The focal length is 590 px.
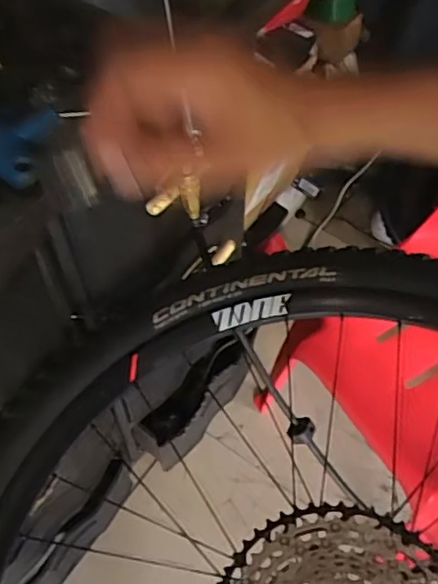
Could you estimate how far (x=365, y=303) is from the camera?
0.607m

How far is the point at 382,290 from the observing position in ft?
1.973

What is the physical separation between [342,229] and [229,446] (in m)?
0.598

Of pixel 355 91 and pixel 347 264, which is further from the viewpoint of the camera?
pixel 347 264

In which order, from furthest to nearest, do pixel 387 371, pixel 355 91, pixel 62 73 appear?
pixel 387 371 > pixel 62 73 > pixel 355 91

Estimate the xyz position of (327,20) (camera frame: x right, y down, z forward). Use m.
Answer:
(0.223, -0.559, 1.182)

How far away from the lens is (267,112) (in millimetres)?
301

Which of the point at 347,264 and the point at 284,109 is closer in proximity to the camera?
the point at 284,109

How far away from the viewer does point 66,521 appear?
3.135 ft

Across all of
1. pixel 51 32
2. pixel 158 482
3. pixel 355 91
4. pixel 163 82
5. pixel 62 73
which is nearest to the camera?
pixel 163 82

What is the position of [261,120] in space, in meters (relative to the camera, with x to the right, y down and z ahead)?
(0.022, -0.090, 0.303)

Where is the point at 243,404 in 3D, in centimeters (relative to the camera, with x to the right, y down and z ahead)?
(5.4, 24.1, 127.4)

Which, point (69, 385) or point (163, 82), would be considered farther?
point (69, 385)

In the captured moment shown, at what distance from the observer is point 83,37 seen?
1.786 ft

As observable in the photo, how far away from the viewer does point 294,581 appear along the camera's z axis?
1.480 feet

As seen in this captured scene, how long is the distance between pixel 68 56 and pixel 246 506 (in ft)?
2.982

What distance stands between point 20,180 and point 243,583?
1.177 ft

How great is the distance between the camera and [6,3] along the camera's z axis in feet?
1.891

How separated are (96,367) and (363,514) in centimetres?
28.7

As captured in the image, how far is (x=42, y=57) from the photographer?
537 mm

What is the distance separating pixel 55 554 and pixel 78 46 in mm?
767

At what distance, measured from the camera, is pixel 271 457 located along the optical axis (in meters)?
1.255

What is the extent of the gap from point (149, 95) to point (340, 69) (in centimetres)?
109.9
